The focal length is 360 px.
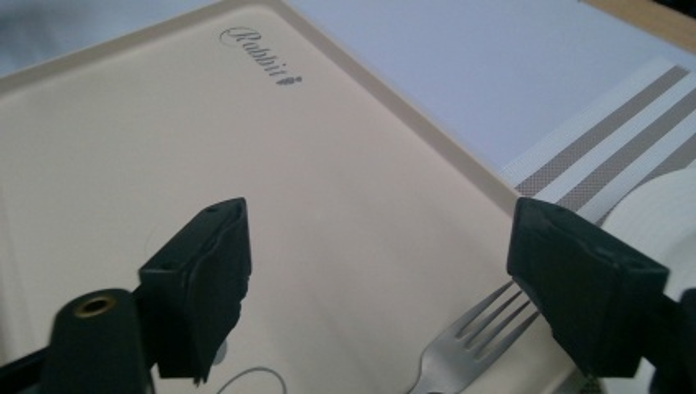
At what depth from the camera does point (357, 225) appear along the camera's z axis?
0.688 feet

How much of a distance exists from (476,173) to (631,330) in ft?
0.54

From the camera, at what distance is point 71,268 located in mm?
197

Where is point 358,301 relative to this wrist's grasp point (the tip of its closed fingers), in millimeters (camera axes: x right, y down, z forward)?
(-3, 48, 73)

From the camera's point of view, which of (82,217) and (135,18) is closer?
(82,217)

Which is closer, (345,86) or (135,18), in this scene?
(345,86)

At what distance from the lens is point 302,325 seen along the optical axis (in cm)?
17.9

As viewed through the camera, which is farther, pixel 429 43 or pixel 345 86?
pixel 429 43

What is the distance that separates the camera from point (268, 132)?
251 millimetres

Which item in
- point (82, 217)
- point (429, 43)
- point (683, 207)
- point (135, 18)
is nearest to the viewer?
point (683, 207)

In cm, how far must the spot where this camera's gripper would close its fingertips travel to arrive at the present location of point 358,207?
10.4

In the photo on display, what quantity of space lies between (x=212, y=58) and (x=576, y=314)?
31.2 centimetres

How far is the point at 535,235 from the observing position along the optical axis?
8.4 cm

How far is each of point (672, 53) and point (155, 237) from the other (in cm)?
42.2

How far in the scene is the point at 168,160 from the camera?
0.783ft

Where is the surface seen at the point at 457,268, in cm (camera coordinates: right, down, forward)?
(6.0, 3.9, 19.4)

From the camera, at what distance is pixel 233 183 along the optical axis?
22.7 centimetres

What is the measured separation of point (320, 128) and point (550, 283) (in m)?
0.20

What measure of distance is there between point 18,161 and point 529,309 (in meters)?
0.33

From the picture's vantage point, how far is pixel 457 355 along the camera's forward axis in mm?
170

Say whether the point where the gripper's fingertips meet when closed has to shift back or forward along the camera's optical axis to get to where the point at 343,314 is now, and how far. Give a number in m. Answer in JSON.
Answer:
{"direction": "forward", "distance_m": 0.070}

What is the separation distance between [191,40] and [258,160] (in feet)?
0.53

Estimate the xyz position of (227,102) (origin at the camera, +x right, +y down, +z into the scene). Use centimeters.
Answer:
(-9.1, -7.1, 26.9)

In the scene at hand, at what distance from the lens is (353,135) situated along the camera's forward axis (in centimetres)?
24.8

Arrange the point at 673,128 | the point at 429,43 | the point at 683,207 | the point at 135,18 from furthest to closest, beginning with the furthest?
the point at 135,18 > the point at 429,43 > the point at 673,128 > the point at 683,207

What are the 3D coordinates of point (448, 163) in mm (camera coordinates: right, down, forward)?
(66, -22, 232)

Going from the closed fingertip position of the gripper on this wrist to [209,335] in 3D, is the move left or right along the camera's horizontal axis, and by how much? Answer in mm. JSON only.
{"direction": "left", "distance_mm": 36}
